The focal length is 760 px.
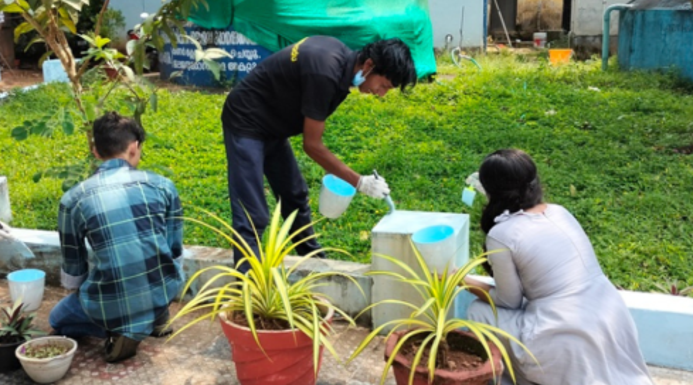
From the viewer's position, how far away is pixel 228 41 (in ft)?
36.2

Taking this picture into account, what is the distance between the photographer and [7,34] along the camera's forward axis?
47.5ft

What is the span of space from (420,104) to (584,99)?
1817 mm

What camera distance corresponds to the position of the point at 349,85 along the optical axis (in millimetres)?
3796

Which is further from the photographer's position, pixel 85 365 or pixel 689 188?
pixel 689 188

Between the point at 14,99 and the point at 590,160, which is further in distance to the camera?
the point at 14,99

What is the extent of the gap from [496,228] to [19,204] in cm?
393

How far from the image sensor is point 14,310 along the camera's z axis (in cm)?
354

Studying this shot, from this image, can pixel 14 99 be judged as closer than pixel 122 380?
No

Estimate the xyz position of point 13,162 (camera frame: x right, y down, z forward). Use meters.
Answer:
(-3.02, -0.28, 6.83)

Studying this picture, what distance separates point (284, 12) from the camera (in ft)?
33.8

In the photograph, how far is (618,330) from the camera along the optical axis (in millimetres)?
3050

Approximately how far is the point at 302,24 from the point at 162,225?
7.09 metres

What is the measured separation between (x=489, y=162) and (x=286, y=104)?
49.0 inches

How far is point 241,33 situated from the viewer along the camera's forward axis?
35.8 ft

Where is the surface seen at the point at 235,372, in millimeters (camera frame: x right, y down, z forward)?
(-503, 822, 3461)

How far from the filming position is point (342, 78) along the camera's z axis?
3.76 metres

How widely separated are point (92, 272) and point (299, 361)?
1.11m

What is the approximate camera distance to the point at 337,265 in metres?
4.08

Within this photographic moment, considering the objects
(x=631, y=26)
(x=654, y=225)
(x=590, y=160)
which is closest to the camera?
(x=654, y=225)

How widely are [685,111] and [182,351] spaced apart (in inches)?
247

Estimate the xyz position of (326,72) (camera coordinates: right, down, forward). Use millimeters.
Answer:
(-97, -582, 3693)

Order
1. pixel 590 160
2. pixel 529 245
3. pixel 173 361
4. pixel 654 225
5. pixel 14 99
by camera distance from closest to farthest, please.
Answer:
pixel 529 245, pixel 173 361, pixel 654 225, pixel 590 160, pixel 14 99
